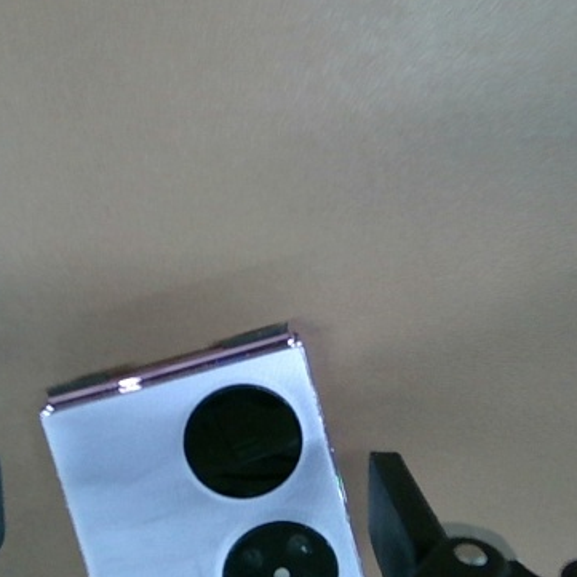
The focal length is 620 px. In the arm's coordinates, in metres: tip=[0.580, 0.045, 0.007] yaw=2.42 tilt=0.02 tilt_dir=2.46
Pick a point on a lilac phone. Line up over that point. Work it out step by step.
Lilac phone: at (208, 481)
Where the gripper would land: (188, 464)
Offset right in the picture ≈ 0.005 m
Offset up in the picture ≈ -0.005 m
Picture right, in the arm's axes = (cos(yaw), sin(yaw)) = (cos(2.42), sin(2.42)) = (-0.751, 0.661)
Picture up, in the arm's axes = (-sin(yaw), cos(yaw)) = (-0.661, -0.751)
Move = offset right × picture right + offset up × picture up = 0.005 × (-0.751, 0.661) + (-0.005) × (-0.661, -0.751) = (0.000, 0.007) m
Target = tip + move = (0.580, 0.045) + (0.000, 0.007) = (0.580, 0.052) m
Length of the move = √(0.000² + 0.007²) = 0.007 m
Already lined up (within 0.02 m)? 0.007 < 0.02, so yes
